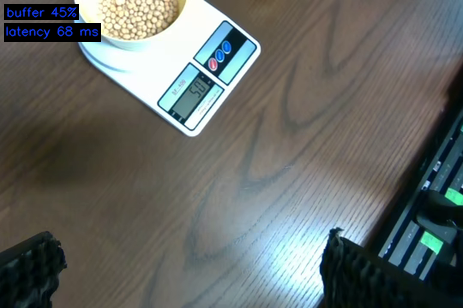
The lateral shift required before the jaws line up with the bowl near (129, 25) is 3 inches to the left.
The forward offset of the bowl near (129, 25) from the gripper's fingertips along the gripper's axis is 11 inches.
